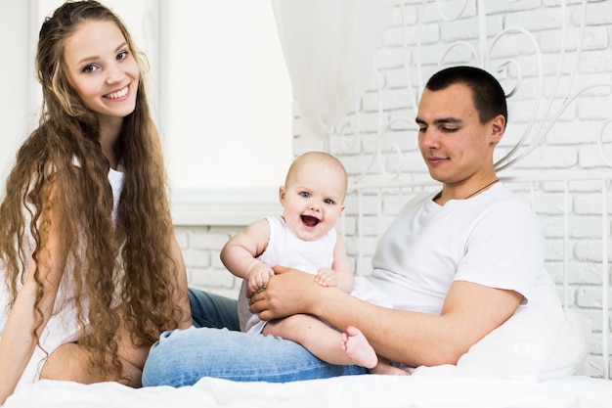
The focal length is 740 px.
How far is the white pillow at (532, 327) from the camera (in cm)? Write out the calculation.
Edge pixels: (456, 365), (588, 365)
Actual size ~ 29.5 cm
Size in pixels = 588 - 456 = 132 px
Distance = focal length * actual size / size in pixels = 740 * 29.5 / 132 = 165.4 cm
